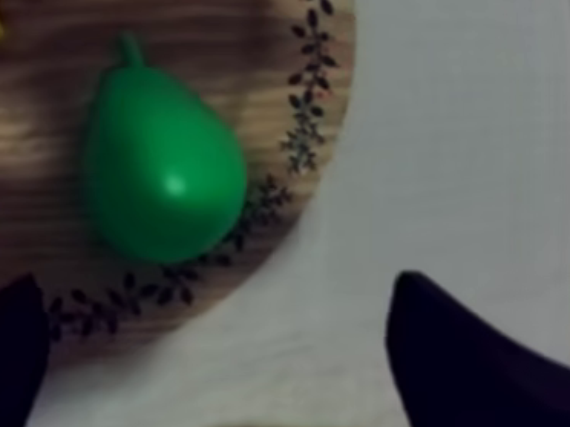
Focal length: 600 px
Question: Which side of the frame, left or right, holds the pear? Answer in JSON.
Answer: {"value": "left"}

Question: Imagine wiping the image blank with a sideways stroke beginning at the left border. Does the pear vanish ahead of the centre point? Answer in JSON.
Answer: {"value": "yes"}

